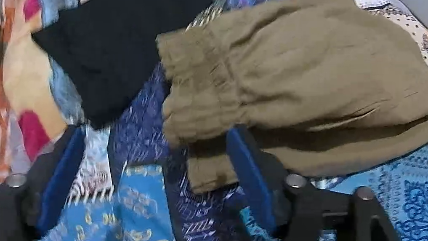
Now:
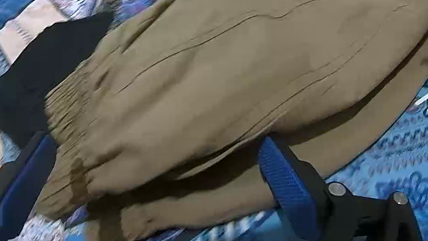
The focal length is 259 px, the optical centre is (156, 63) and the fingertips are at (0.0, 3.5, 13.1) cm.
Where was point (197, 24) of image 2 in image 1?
[323, 34]
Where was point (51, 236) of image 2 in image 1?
[93, 172]
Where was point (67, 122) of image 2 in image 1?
[187, 67]
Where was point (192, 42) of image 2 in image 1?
[324, 44]
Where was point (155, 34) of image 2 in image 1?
[288, 27]
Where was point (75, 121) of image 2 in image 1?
[198, 68]
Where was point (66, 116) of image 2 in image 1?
[185, 62]
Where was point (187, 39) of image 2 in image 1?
[324, 42]
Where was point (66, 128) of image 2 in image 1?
[184, 72]
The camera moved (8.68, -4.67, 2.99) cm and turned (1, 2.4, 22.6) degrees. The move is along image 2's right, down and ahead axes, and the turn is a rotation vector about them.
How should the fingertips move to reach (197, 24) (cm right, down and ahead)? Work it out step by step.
Same point in image 1: (323, 34)
Lens distortion: too large to triangulate
Estimated depth ≈ 15.3 cm
Right of the camera = (x - centre x) * depth / focal length = (197 - 156) * 15.3 / 259 = 2.4 cm
Down from the camera = (y - centre y) * depth / focal length = (24 - 63) * 15.3 / 259 = -2.3 cm
From the fingertips = (right, down, depth) - fingertips = (2.4, -2.3, 15.3) - (0.0, 3.5, 13.1) = (2.4, -5.8, 2.2) cm
Between the fingers? no
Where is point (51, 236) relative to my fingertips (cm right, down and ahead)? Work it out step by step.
Same point in image 1: (93, 172)
Lens distortion: too large to triangulate
Estimated depth ≈ 22.0 cm
Right of the camera ≈ -11.6 cm
Down from the camera ≈ 19.0 cm
From the fingertips = (right, down, depth) - fingertips = (-11.6, 19.0, 22.0) - (0.0, 3.5, 13.1) = (-11.6, 15.5, 8.9) cm
Between the fingers? no
